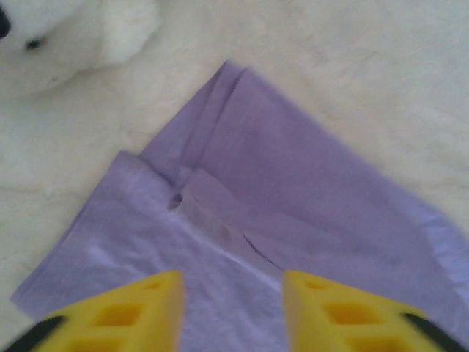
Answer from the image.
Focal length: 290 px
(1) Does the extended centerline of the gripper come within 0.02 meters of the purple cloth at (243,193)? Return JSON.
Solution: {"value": false}
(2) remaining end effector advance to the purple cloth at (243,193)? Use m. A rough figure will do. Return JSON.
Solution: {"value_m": 0.12}
